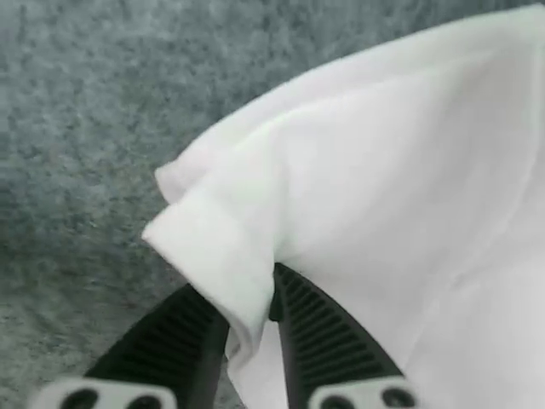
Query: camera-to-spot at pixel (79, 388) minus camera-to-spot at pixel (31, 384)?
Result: -3.1 inches
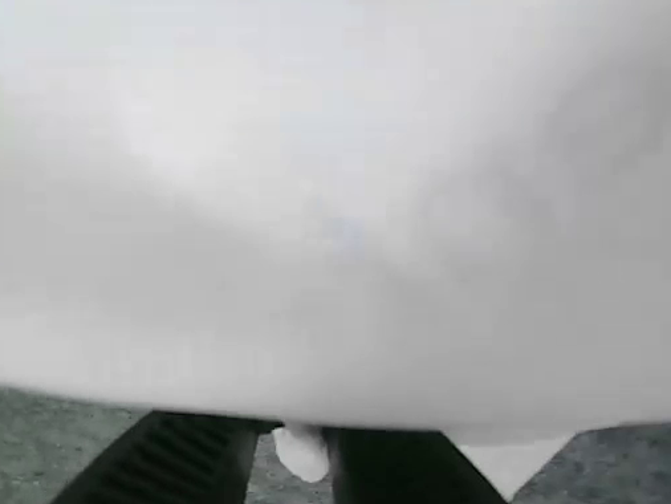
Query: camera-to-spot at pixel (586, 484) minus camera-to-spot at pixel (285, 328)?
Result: 1.1 inches
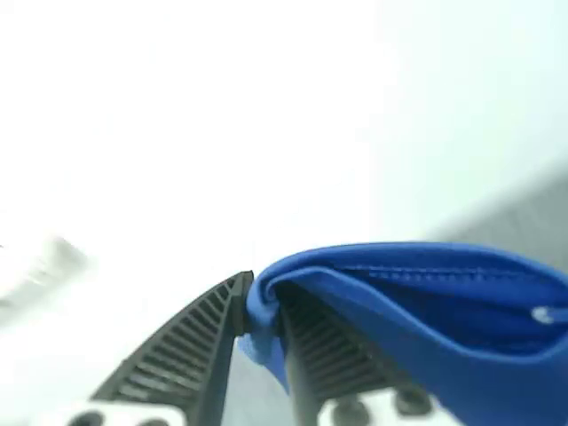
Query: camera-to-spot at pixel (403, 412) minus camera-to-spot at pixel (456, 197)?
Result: -15.9 inches
